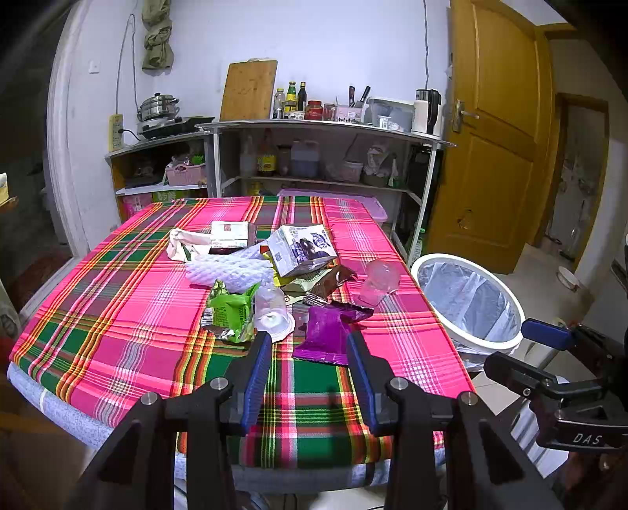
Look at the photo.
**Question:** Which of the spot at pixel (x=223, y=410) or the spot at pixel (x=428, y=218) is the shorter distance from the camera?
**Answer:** the spot at pixel (x=223, y=410)

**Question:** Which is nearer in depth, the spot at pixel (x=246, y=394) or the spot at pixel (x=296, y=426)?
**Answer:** the spot at pixel (x=246, y=394)

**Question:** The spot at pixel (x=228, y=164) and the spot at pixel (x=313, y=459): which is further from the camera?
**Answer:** the spot at pixel (x=228, y=164)

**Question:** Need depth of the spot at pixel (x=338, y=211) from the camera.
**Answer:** approx. 51.7 cm

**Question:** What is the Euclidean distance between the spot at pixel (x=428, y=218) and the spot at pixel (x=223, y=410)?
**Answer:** approx. 140.6 cm

